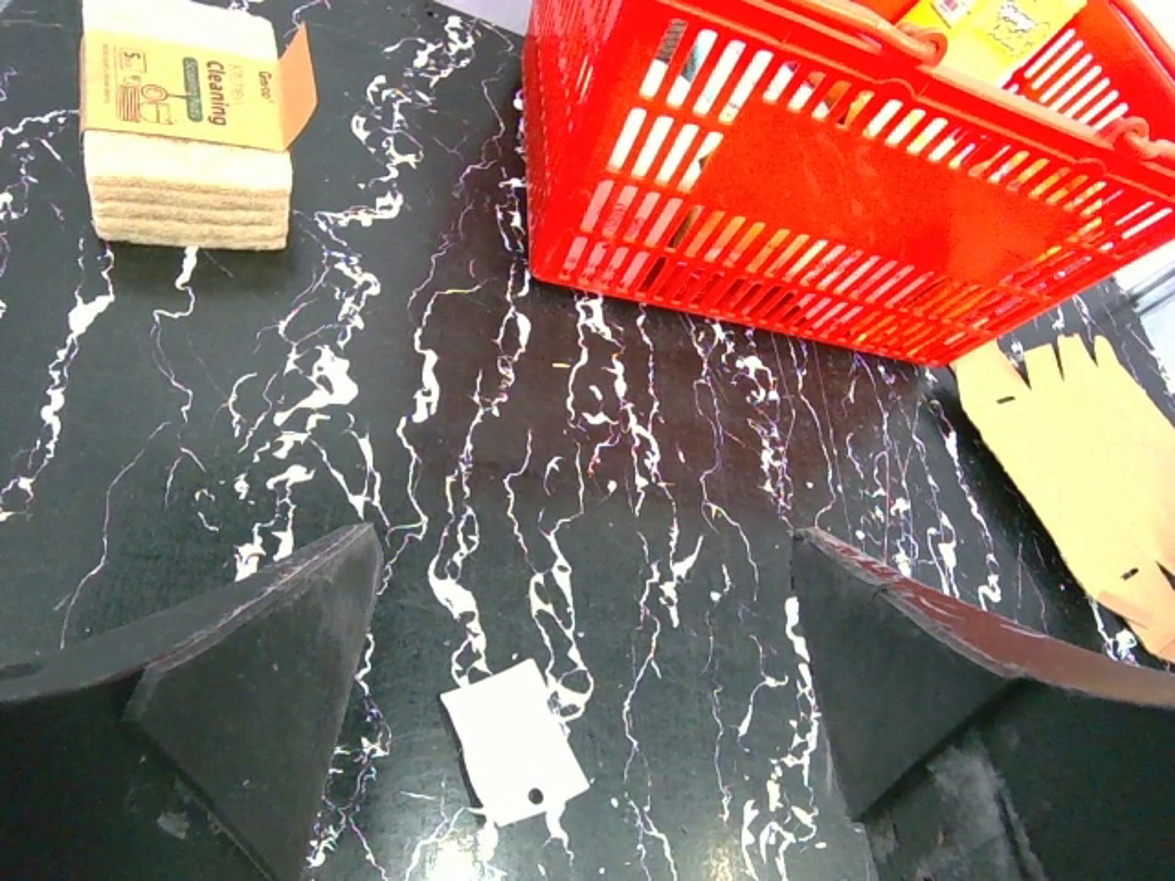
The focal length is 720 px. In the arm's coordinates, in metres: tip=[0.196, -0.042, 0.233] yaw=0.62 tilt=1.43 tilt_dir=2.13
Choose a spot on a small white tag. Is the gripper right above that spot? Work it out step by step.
Small white tag: at (524, 771)
Going straight down, the gripper lands at: (404, 727)
Offset right in the image ≈ 0.057 m
Offset up in the image ≈ -0.016 m
Image right, in the arm's axes = (cos(yaw), sin(yaw)) = (cos(0.62), sin(0.62)) = (0.814, 0.581)
Image up, in the arm's axes = (-sin(yaw), cos(yaw)) = (-0.581, 0.814)
Move = offset right * image right + offset up * image up = 0.057 * (0.814, 0.581) + (-0.016) * (-0.581, 0.814) = (0.056, 0.020) m
Target = tip + move = (0.196, -0.042) + (0.056, 0.020) = (0.252, -0.022) m
Length of the move = sqrt(0.056^2 + 0.020^2) = 0.059 m
Lined up (within 0.02 m)? 0.059 >= 0.02, so no
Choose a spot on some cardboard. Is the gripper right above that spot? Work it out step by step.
Cardboard: at (144, 83)
Going straight down, the gripper lands at: (404, 727)
Offset right in the image ≈ -0.193 m
Offset up in the image ≈ 0.310 m
Image right, in the arm's axes = (cos(yaw), sin(yaw)) = (cos(0.62), sin(0.62)) = (0.814, 0.581)
Image up, in the arm's axes = (-sin(yaw), cos(yaw)) = (-0.581, 0.814)
Move = offset right * image right + offset up * image up = -0.193 * (0.814, 0.581) + 0.310 * (-0.581, 0.814) = (-0.337, 0.140) m
Target = tip + move = (0.196, -0.042) + (-0.337, 0.140) = (-0.141, 0.098) m
Length of the move = sqrt((-0.337)^2 + 0.140^2) = 0.365 m
Lined up (within 0.02 m)? 0.365 >= 0.02, so no
